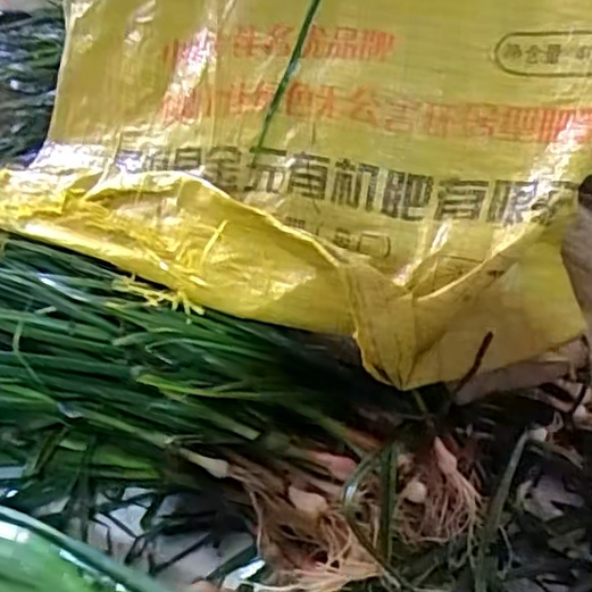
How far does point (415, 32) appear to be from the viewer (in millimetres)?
436

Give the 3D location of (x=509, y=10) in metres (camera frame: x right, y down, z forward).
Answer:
(0.130, -0.173, 0.419)

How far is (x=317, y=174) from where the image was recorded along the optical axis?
451 mm

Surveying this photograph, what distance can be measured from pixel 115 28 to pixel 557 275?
1.236 feet

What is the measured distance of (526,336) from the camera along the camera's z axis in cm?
43.5

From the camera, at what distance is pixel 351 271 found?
0.397 meters

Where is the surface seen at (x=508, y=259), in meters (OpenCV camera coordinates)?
(0.120, -0.020, 0.391)

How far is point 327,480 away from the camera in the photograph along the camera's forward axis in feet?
1.484

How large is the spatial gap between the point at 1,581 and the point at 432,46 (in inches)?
14.51

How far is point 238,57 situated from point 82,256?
0.171 metres

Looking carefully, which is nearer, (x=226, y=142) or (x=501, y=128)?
(x=501, y=128)

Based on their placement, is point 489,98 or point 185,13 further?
point 185,13

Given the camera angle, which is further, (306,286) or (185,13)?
(185,13)

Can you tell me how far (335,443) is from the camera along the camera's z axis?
45.8 centimetres

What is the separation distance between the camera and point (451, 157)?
16.98 inches

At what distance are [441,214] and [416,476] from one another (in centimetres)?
16.8

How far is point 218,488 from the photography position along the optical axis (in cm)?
46.5

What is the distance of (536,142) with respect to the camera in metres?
0.407

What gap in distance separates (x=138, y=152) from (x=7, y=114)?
0.267 metres

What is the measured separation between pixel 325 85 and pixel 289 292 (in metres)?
0.135

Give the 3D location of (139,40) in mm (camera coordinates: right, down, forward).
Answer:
(-118, -193, 542)
